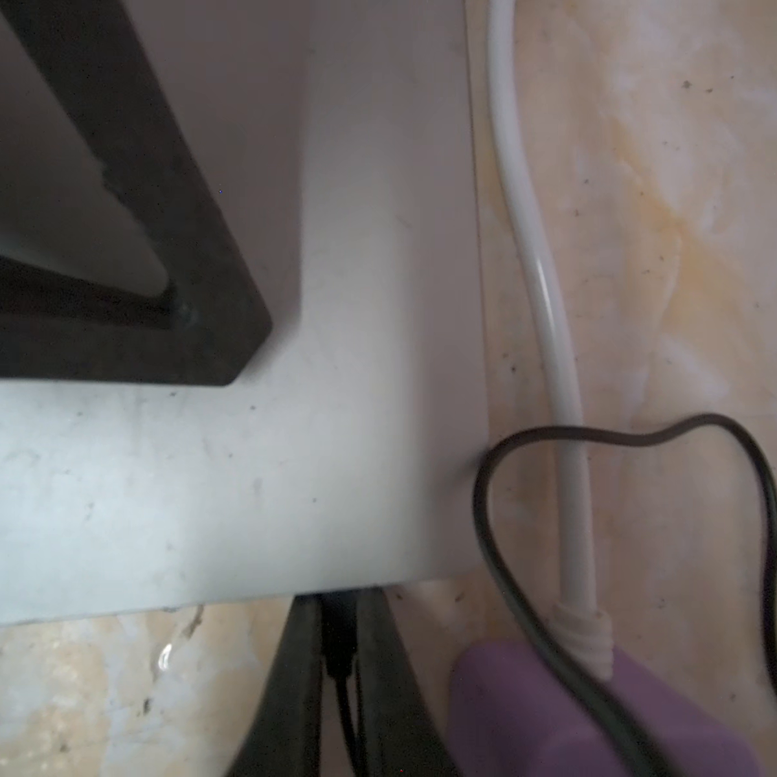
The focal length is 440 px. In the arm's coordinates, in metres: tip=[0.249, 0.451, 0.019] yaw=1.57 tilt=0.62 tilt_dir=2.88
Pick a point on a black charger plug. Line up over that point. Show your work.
Black charger plug: pixel (338, 636)
Spot straight below the gripper: (336, 630)
Gap right in the image ≈ 0.000 m
Gap up in the image ≈ 0.000 m
Image right, in the arm's axes = (cos(yaw), sin(yaw)) = (cos(1.57), sin(1.57)) = (0.001, 1.000)
Image up, in the arm's axes = (-sin(yaw), cos(yaw)) = (-1.000, 0.001)
Move = gap right × image right + gap up × image up = 0.000 × (0.001, 1.000) + 0.000 × (-1.000, 0.001) = (0.000, 0.000) m
Target = tip + move = (0.249, 0.451) + (0.000, 0.000) = (0.249, 0.451) m
Distance to move = √(0.000² + 0.000²) = 0.000 m
Lined up to begin with (within 0.02 m)? 0.000 < 0.02, so yes
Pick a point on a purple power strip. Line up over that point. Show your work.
Purple power strip: pixel (525, 710)
Spot straight below the gripper: (336, 630)
Gap right in the image ≈ 0.031 m
Gap up in the image ≈ -0.006 m
Image right, in the arm's axes = (cos(yaw), sin(yaw)) = (cos(1.57), sin(1.57)) = (0.001, 1.000)
Image up, in the arm's axes = (-sin(yaw), cos(yaw)) = (-1.000, 0.001)
Move = gap right × image right + gap up × image up = 0.031 × (0.001, 1.000) + (-0.006) × (-1.000, 0.001) = (0.006, 0.031) m
Target = tip + move = (0.249, 0.451) + (0.006, 0.031) = (0.255, 0.482) m
Distance to move = √(0.006² + 0.031²) = 0.032 m
Lined up to begin with (within 0.02 m)? 0.032 ≥ 0.02, so no
